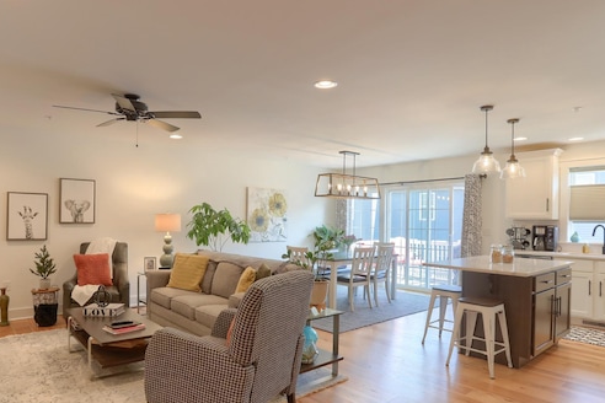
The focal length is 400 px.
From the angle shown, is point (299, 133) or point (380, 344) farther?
point (299, 133)

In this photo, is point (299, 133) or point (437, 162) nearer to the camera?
point (299, 133)

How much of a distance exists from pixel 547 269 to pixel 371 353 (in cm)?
180

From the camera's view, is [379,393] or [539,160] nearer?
[379,393]

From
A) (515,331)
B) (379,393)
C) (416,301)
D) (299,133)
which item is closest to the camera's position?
(379,393)

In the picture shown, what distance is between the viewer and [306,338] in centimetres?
314

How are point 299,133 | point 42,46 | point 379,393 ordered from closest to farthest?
1. point 42,46
2. point 379,393
3. point 299,133

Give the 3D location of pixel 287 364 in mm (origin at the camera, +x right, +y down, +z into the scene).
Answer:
(-104, 1066, 2582)

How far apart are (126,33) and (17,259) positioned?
3.87 m

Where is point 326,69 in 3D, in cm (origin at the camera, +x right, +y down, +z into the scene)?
(16, -95, 299)

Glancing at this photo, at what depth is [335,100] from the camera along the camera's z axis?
3.74 meters

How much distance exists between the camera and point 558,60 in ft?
9.57

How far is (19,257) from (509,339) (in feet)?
18.3

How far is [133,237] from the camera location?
577cm

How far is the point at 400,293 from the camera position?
735cm

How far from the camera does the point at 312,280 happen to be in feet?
8.66

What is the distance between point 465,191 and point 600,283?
87.0 inches

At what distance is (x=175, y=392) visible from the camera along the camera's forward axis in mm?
2292

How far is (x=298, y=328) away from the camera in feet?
8.47

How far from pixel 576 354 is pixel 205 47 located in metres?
4.53

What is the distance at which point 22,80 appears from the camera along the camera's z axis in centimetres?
309

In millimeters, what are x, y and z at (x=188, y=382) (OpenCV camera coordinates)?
(-664, 1057, 2245)

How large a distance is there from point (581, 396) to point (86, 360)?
4089 millimetres
